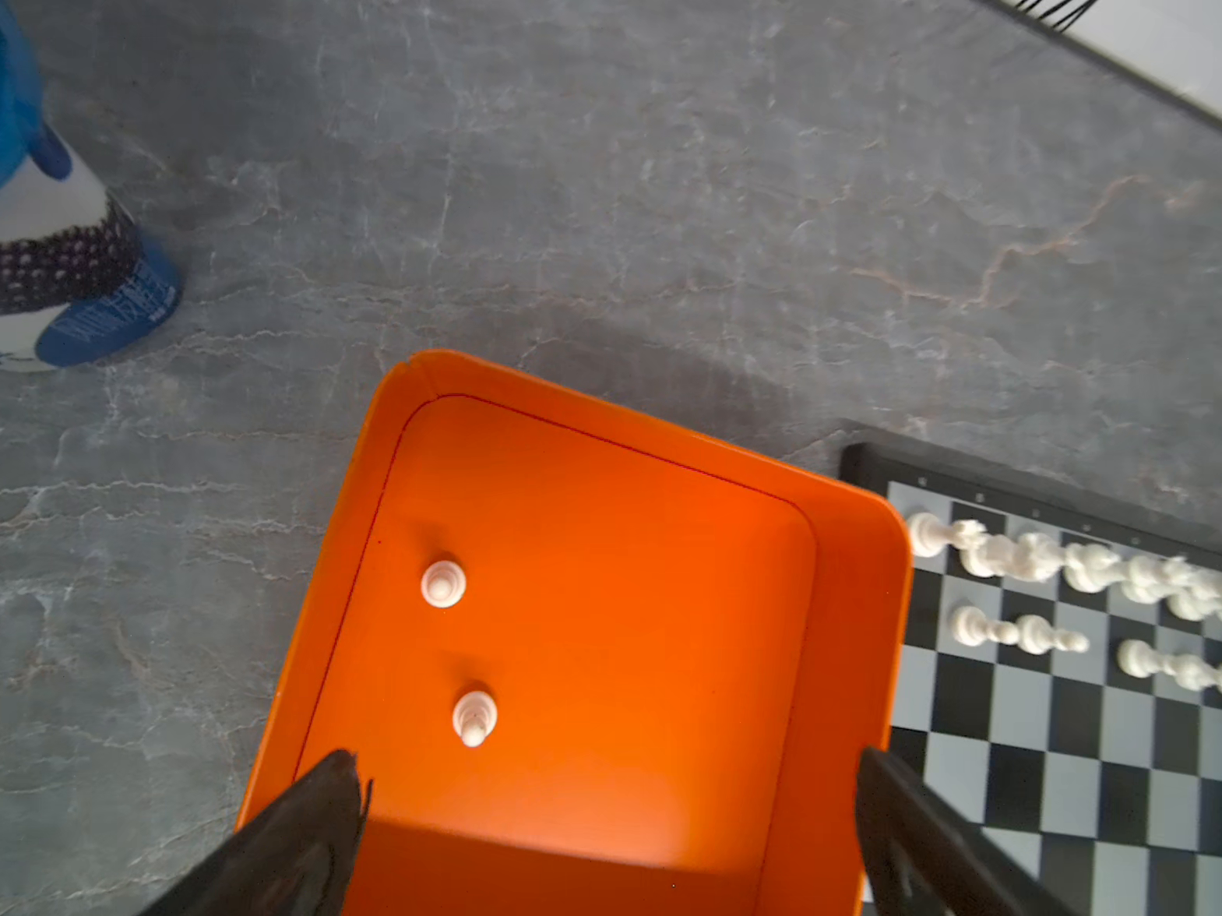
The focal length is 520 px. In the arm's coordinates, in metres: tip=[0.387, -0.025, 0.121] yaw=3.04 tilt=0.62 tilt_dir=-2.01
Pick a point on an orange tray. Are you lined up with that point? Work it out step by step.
Orange tray: at (674, 625)
Where the gripper would land if lowered straight down: (538, 651)
Offset right in the image ≈ 0.056 m
Offset up in the image ≈ 0.008 m
Image right, in the arm's axes = (cos(yaw), sin(yaw)) = (cos(3.04), sin(3.04)) = (-0.995, 0.101)
Image up, in the arm's axes = (-sin(yaw), cos(yaw)) = (-0.101, -0.995)
Move = offset right × image right + offset up × image up = 0.056 × (-0.995, 0.101) + 0.008 × (-0.101, -0.995) = (-0.057, -0.002) m
Goal = tip + move = (0.387, -0.025) + (-0.057, -0.002) = (0.330, -0.027) m
Distance to move = √((-0.057)² + (-0.002)²) = 0.057 m
Lined up (within 0.02 m)? 0.057 ≥ 0.02, so no
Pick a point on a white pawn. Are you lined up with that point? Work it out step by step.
White pawn: at (929, 530)
Where the gripper would land if lowered straight down: (538, 651)
Offset right in the image ≈ 0.163 m
Offset up in the image ≈ 0.043 m
Image right, in the arm's axes = (cos(yaw), sin(yaw)) = (cos(3.04), sin(3.04)) = (-0.995, 0.101)
Image up, in the arm's axes = (-sin(yaw), cos(yaw)) = (-0.101, -0.995)
Move = offset right × image right + offset up × image up = 0.163 × (-0.995, 0.101) + 0.043 × (-0.101, -0.995) = (-0.167, -0.026) m
Goal = tip + move = (0.387, -0.025) + (-0.167, -0.026) = (0.220, -0.051) m
Distance to move = √((-0.167)² + (-0.026)²) = 0.169 m
Lined up (within 0.02 m)? 0.169 ≥ 0.02, so no
